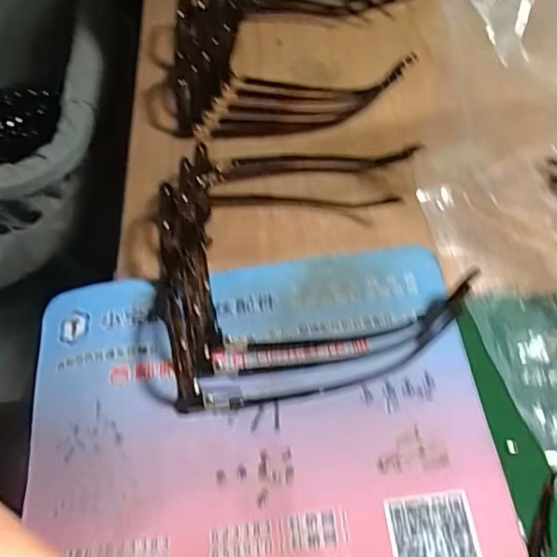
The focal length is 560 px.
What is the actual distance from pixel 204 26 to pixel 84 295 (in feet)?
0.751

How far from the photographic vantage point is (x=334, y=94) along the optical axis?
0.414 metres

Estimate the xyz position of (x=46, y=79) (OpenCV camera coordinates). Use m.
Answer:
(-0.352, -0.302, 0.842)

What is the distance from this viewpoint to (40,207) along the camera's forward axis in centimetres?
59.9

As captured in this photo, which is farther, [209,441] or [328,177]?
[328,177]

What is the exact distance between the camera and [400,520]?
26.5cm

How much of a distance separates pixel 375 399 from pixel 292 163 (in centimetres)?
17.4

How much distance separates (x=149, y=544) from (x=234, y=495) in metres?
0.043

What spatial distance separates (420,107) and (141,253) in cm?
22.6

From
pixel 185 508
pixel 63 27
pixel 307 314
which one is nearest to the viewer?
pixel 185 508

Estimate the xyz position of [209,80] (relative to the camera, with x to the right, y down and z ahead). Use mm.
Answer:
(-52, -151, 417)

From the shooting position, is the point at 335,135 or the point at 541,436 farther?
the point at 335,135

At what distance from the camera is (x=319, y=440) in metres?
0.287

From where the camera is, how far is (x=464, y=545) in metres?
0.258

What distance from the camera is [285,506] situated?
0.900 ft

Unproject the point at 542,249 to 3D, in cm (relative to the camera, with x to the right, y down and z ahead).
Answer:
(16.3, -1.8, 33.6)

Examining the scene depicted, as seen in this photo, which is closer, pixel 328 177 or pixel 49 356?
pixel 49 356

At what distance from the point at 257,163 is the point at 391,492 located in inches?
8.84

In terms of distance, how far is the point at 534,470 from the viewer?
275 millimetres

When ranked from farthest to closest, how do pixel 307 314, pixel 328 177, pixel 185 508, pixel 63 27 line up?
pixel 63 27, pixel 328 177, pixel 307 314, pixel 185 508

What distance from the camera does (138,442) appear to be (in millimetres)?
296

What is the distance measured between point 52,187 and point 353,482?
1.512ft

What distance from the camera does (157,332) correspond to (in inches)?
12.87
